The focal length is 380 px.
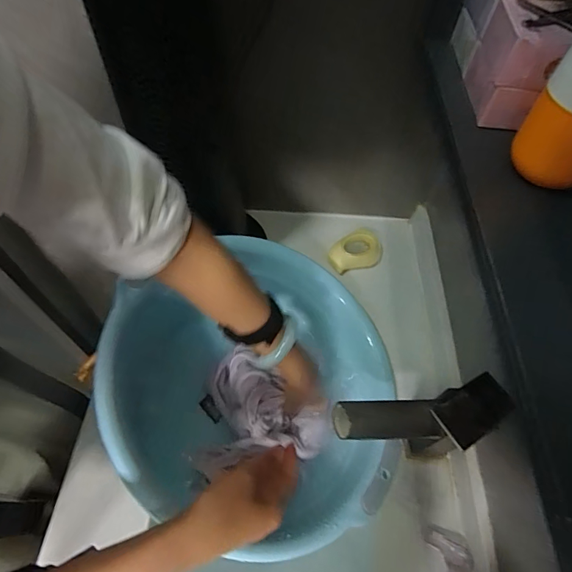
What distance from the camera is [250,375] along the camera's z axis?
531 millimetres

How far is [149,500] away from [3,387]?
21.1cm

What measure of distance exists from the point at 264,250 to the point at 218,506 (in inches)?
14.21

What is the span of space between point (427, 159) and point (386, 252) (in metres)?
0.174

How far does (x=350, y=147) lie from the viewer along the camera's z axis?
1.908ft

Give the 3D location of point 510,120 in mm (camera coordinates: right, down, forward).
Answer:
(189, -139, 323)

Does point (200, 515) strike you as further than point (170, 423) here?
No

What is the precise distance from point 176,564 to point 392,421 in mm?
242

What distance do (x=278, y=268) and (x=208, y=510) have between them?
1.178 feet

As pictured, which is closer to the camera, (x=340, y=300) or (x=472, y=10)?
(x=472, y=10)

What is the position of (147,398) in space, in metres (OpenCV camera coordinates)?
(-0.185, 0.150, 0.511)

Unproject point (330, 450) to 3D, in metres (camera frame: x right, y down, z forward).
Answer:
(0.059, 0.220, 0.513)

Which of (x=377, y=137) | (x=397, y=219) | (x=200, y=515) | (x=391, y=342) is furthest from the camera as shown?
(x=397, y=219)

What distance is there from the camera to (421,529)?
1.533 feet

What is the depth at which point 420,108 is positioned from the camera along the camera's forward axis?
49.0 cm

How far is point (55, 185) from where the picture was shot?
0.214 m

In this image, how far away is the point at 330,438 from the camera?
0.519 metres

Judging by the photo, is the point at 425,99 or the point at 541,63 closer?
the point at 541,63

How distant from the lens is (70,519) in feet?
1.514

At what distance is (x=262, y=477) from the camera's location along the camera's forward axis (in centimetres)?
31.5

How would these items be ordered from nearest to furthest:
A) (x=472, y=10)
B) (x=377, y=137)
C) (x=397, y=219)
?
(x=472, y=10)
(x=377, y=137)
(x=397, y=219)

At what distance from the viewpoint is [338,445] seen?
51.3cm

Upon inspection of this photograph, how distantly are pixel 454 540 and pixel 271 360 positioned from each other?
30.4 centimetres
